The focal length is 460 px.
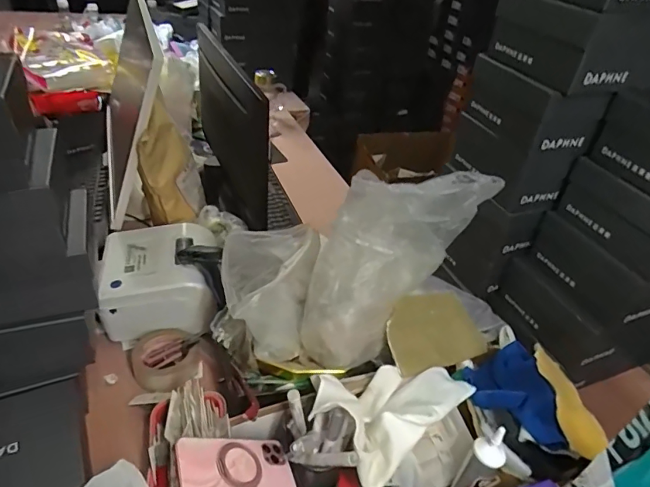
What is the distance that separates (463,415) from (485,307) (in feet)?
0.758

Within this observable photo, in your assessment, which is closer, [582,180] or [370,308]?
[370,308]

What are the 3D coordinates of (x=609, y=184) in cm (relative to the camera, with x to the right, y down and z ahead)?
(40.5, -8.5, 65.2)

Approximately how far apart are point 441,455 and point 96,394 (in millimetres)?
524

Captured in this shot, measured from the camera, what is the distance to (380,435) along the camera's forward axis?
57.5cm

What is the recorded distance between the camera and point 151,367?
0.742m

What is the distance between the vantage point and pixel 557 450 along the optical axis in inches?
22.28

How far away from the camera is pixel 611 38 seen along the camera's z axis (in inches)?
21.69

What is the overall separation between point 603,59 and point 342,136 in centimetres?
152.3

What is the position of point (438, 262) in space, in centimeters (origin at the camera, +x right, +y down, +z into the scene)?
(16.8, 2.8, 67.6)

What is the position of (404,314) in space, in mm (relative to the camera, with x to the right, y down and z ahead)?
(121, 108, 699)

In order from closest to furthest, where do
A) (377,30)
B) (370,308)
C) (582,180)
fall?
(370,308), (582,180), (377,30)

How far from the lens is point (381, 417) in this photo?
0.575 m

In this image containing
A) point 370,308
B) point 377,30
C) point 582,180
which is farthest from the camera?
point 377,30

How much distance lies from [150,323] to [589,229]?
71.2cm

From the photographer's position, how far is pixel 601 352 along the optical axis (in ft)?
2.368

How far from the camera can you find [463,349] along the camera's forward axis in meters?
0.732

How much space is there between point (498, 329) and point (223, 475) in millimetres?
479

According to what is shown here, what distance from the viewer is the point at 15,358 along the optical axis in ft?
1.960

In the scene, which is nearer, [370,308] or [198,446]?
[198,446]

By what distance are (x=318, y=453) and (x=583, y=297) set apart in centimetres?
46.3

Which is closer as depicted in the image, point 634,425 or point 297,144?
point 634,425

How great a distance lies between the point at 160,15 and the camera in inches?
84.14
